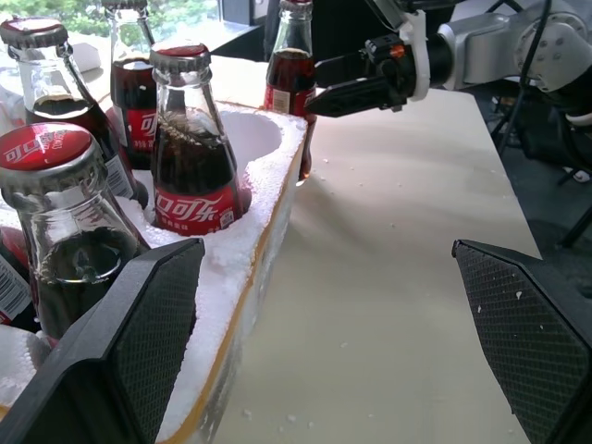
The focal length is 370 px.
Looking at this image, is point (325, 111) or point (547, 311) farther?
point (325, 111)

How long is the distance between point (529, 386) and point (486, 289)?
2.3 cm

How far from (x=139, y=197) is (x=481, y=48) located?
305 millimetres

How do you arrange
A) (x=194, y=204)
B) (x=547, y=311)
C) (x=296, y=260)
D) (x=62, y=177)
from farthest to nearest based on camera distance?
(x=296, y=260), (x=194, y=204), (x=62, y=177), (x=547, y=311)

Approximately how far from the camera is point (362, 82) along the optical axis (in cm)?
31.3

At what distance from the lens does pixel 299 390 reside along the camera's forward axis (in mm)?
222

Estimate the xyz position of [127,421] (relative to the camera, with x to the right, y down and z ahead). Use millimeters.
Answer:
(-29, 34, 62)

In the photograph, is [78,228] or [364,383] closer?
[78,228]

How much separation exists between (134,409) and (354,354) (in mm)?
199

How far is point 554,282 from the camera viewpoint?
0.229 ft

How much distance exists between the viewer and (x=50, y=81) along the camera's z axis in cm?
18.7

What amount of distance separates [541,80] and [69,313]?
393mm

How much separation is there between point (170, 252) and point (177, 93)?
4.74 inches

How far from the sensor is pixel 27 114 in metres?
0.195

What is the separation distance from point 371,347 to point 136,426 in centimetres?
20.5

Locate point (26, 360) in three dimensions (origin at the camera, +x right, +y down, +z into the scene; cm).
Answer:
(-9.9, 5.0, 13.2)

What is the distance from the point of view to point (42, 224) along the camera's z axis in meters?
0.116

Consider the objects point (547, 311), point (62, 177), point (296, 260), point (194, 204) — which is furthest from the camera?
point (296, 260)

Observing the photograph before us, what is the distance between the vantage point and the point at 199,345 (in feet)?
0.462

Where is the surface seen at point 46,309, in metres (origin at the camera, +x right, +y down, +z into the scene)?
(-0.092, 0.032, 0.133)

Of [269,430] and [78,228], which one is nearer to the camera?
[78,228]

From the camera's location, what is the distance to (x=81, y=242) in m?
0.123

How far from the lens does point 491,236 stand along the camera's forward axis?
0.345 metres
